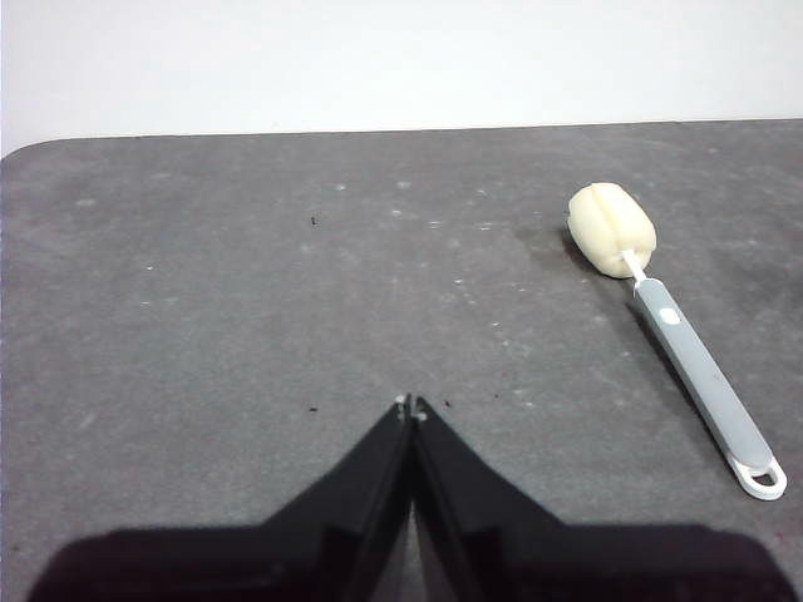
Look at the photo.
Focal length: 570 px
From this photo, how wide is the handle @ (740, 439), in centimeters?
1.9 cm
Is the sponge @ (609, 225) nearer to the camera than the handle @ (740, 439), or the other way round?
the handle
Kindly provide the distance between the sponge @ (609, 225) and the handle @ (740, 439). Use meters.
0.184 m
